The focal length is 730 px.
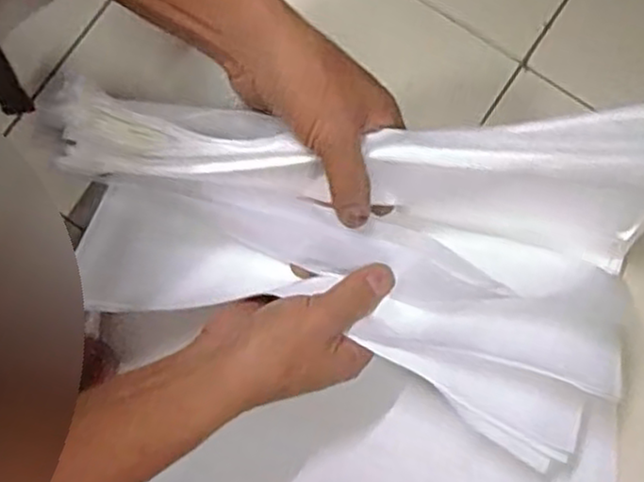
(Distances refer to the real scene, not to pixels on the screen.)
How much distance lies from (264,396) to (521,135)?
0.199m

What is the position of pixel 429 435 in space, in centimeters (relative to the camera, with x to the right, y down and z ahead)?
(7.5, 13.6, 50.7)

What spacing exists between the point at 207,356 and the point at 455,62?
313mm

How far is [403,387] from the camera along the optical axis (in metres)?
0.513

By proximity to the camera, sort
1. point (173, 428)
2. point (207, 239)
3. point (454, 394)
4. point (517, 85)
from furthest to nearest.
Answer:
1. point (517, 85)
2. point (207, 239)
3. point (454, 394)
4. point (173, 428)

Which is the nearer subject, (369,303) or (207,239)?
(369,303)

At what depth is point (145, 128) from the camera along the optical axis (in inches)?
16.55

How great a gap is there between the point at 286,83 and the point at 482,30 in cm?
24.7

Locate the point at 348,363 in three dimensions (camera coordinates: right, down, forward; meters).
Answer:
(0.015, 0.071, 0.423)

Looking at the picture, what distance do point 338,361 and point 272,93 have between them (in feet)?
0.505

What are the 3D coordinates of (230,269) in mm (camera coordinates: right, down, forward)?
(-58, 18, 465)

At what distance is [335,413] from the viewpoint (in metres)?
0.508

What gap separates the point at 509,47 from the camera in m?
0.556

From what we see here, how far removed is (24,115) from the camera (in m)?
0.564

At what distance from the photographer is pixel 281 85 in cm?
37.8

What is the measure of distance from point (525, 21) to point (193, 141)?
0.951 ft

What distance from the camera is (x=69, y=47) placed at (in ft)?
1.849

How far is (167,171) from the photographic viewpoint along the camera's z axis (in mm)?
422

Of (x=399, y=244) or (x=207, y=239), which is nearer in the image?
(x=399, y=244)

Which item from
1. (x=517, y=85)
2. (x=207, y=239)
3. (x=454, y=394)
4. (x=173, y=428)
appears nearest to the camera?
(x=173, y=428)

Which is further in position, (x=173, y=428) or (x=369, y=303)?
(x=369, y=303)

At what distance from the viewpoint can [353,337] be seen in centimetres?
42.1

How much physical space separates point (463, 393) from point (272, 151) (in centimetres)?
17.9
